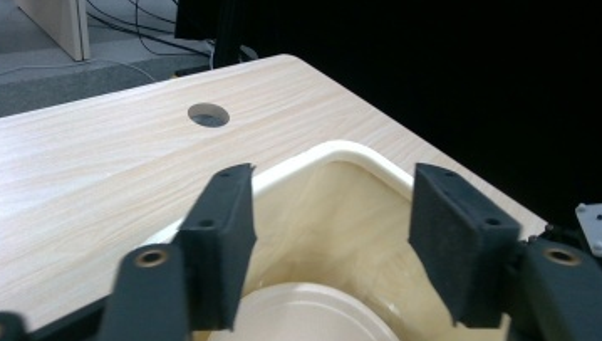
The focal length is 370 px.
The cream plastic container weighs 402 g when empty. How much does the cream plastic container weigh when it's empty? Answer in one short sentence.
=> The cream plastic container weighs 402 g when empty.
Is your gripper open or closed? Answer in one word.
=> Open
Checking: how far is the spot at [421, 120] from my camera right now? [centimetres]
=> 102.2 cm
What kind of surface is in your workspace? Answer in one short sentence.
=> It is a light wood-grain tabletop with a round hole in it.
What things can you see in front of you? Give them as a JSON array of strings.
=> ["cream plastic container", "pale round object", "wooden table", "black gripper fingers", "cables"]
